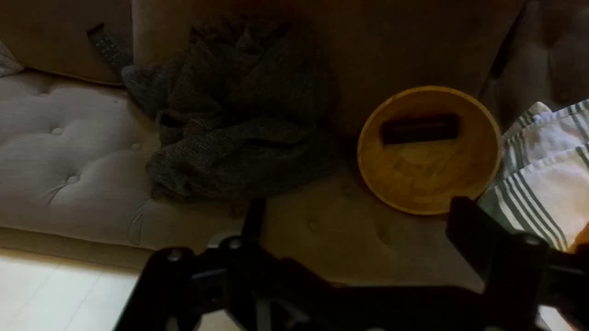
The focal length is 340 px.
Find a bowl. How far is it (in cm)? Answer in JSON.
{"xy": [423, 179], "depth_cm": 80.9}
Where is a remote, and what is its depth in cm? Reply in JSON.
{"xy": [419, 130], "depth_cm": 75.2}
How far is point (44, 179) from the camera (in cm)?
61.4
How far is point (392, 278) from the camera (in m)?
0.704
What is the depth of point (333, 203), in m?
0.756
